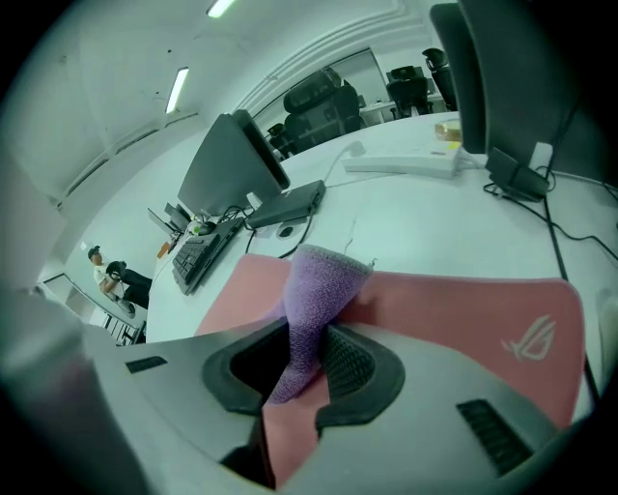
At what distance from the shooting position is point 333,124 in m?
0.696

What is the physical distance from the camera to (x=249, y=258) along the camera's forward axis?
0.812ft

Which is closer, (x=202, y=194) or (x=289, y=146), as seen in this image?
(x=202, y=194)

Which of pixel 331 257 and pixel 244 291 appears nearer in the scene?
pixel 331 257

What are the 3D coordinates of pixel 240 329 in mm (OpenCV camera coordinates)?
(-40, 51, 76)

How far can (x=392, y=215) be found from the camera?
0.168m

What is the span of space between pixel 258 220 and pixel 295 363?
0.288 meters

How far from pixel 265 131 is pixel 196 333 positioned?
438.6cm

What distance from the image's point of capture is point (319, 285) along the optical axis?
8.5cm

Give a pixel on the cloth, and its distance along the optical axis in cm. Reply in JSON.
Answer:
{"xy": [314, 294], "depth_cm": 8.5}

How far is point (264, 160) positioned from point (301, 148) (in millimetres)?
765

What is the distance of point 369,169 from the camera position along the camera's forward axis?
262 mm

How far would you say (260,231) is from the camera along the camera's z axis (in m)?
0.319

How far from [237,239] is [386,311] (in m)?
0.366

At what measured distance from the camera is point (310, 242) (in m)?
0.211

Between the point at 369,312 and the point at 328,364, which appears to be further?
the point at 369,312

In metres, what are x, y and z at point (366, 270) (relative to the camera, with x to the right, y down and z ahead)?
(0.037, 0.016, 0.088)

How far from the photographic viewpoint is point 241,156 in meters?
0.295
